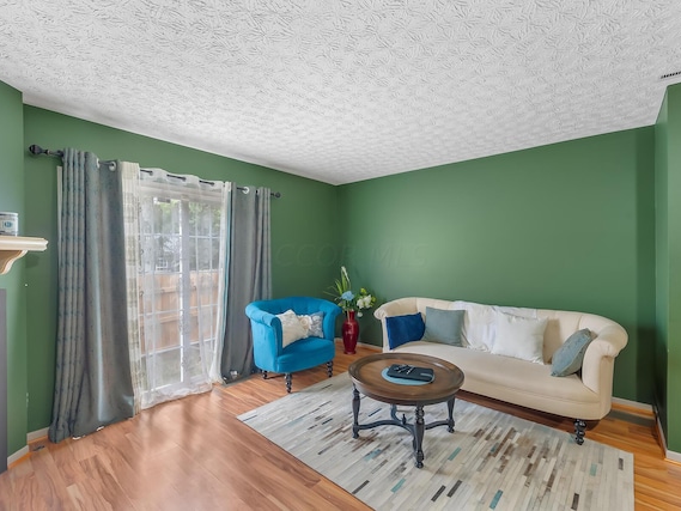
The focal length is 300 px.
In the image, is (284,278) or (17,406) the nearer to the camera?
(17,406)

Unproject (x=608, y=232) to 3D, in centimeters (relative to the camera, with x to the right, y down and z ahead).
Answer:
(258, -22, 282)

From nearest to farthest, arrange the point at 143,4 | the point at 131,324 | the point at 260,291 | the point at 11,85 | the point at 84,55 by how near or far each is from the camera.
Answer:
the point at 143,4
the point at 84,55
the point at 11,85
the point at 131,324
the point at 260,291

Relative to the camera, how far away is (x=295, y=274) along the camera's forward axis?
172 inches

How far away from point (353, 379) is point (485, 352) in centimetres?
154

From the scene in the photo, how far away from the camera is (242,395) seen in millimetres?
3164

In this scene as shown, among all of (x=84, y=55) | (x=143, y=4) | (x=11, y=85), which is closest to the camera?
(x=143, y=4)

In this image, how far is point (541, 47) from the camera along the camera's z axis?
5.33ft

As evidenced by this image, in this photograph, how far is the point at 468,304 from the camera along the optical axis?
344 cm

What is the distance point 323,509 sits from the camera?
1709 millimetres

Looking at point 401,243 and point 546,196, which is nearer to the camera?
point 546,196

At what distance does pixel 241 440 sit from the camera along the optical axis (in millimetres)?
2373

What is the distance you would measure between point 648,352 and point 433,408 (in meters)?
2.00

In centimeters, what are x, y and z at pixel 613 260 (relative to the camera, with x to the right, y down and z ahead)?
(260, 5, 279)

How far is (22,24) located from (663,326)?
441cm

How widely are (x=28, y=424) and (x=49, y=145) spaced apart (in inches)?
83.7

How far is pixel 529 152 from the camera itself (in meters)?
3.25

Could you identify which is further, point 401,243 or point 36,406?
point 401,243

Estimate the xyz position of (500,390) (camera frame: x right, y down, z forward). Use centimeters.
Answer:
(136, 114, 251)

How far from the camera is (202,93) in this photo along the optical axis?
220 cm

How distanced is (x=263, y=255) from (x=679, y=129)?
152 inches

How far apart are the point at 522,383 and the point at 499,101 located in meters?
2.21

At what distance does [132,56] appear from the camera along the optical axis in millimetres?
1800
